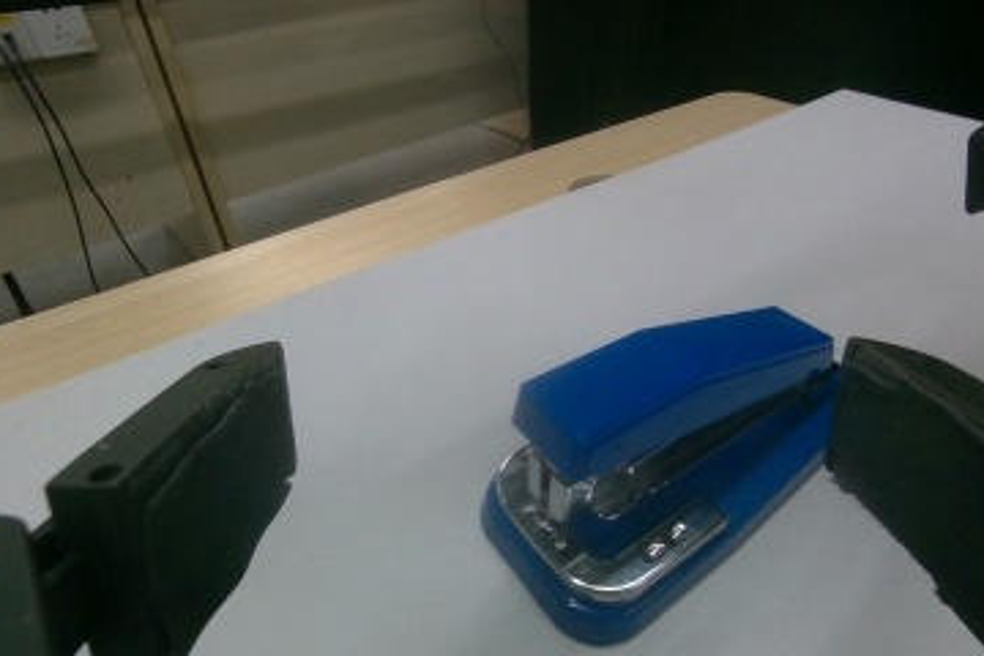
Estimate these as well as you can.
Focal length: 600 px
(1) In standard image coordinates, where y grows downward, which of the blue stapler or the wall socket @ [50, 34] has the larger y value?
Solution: the blue stapler
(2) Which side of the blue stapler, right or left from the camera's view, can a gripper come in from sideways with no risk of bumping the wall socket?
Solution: right
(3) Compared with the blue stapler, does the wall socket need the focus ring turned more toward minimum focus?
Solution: no
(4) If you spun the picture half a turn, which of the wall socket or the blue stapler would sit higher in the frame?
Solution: the blue stapler
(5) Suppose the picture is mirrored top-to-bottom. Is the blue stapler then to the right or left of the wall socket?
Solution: right
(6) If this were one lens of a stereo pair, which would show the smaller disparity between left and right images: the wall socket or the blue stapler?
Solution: the wall socket
